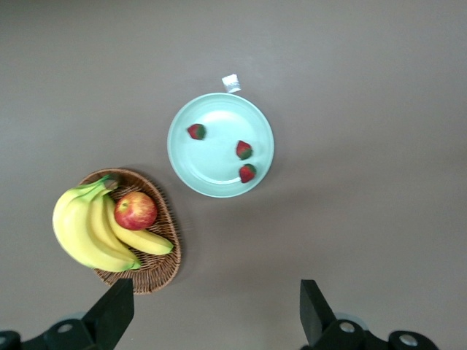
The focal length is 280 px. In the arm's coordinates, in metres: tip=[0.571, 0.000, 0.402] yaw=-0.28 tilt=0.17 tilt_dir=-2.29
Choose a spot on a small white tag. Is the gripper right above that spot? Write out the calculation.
Small white tag: at (230, 80)
Going straight down, the gripper lands at: (245, 160)
Offset right in the picture ≈ -0.025 m
Offset up in the picture ≈ 0.149 m
Picture right, in the arm's axes = (cos(yaw), sin(yaw)) = (cos(-0.28), sin(-0.28)) = (0.961, -0.276)
Picture up, in the arm's axes = (-sin(yaw), cos(yaw)) = (0.276, 0.961)
Move = offset right × picture right + offset up × picture up = -0.025 × (0.961, -0.276) + 0.149 × (0.276, 0.961) = (0.017, 0.150) m
Target = tip + move = (0.571, 0.000) + (0.017, 0.150) = (0.588, 0.150) m
Distance to move = √(0.017² + 0.150²) = 0.151 m
Lined up (within 0.02 m)? 0.151 ≥ 0.02, so no
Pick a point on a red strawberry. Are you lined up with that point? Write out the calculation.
Red strawberry: at (246, 170)
Going straight down, the gripper lands at: (245, 160)
Offset right in the picture ≈ 0.003 m
Offset up in the picture ≈ -0.016 m
Picture right, in the arm's axes = (cos(yaw), sin(yaw)) = (cos(-0.28), sin(-0.28)) = (0.961, -0.276)
Picture up, in the arm's axes = (-sin(yaw), cos(yaw)) = (0.276, 0.961)
Move = offset right × picture right + offset up × picture up = 0.003 × (0.961, -0.276) + (-0.016) × (0.276, 0.961) = (-0.002, -0.016) m
Target = tip + move = (0.571, 0.000) + (-0.002, -0.016) = (0.569, -0.016) m
Distance to move = √((-0.002)² + (-0.016)²) = 0.016 m
Lined up (within 0.02 m)? 0.016 < 0.02, so yes
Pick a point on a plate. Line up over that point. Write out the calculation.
Plate: at (206, 164)
Going straight down, the gripper lands at: (245, 160)
Offset right in the picture ≈ -0.077 m
Offset up in the picture ≈ -0.009 m
Picture right, in the arm's axes = (cos(yaw), sin(yaw)) = (cos(-0.28), sin(-0.28)) = (0.961, -0.276)
Picture up, in the arm's axes = (-sin(yaw), cos(yaw)) = (0.276, 0.961)
Move = offset right × picture right + offset up × picture up = -0.077 × (0.961, -0.276) + (-0.009) × (0.276, 0.961) = (-0.076, 0.013) m
Target = tip + move = (0.571, 0.000) + (-0.076, 0.013) = (0.495, 0.013) m
Distance to move = √((-0.076)² + 0.013²) = 0.077 m
Lined up to begin with (within 0.02 m)? 0.077 ≥ 0.02, so no
